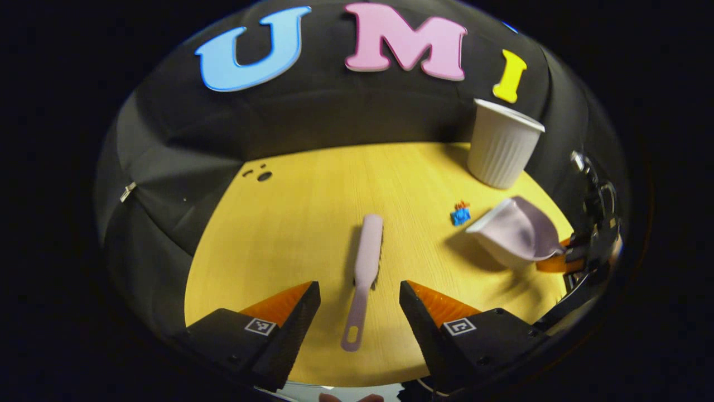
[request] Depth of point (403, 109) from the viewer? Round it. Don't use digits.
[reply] thirty-seven centimetres
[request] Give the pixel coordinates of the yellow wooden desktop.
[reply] (300, 223)
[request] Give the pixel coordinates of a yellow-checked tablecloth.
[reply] not visible
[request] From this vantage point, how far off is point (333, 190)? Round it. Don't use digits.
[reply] thirty-nine centimetres
